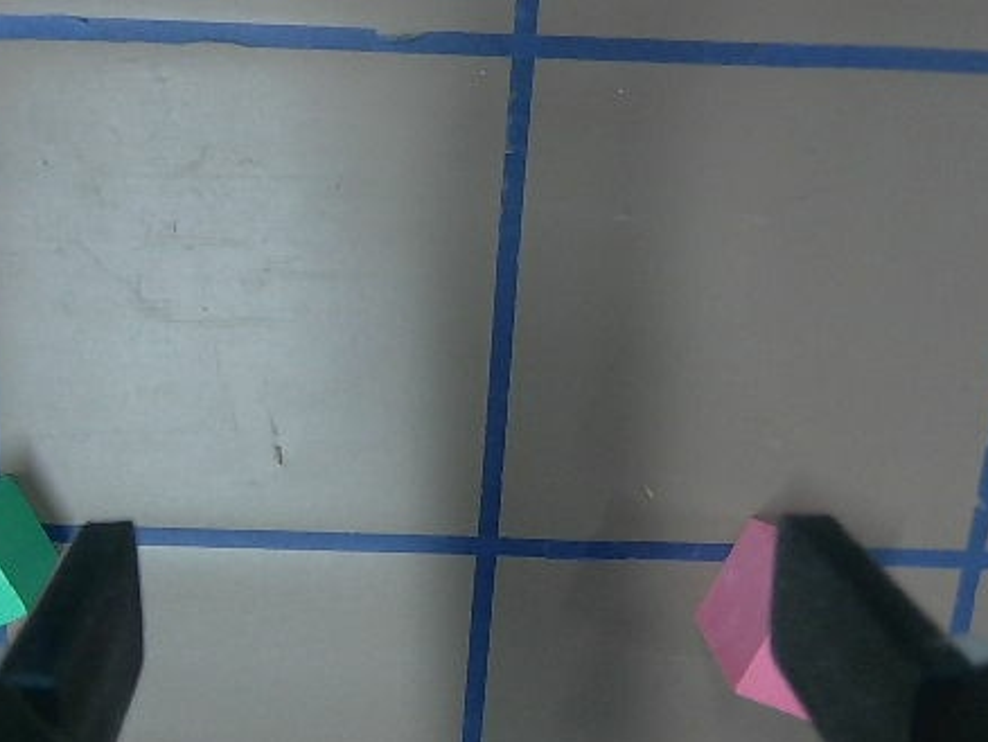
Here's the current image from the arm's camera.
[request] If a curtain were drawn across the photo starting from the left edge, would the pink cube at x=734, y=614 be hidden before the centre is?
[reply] No
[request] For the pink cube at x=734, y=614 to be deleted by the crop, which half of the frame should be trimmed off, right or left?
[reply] Right
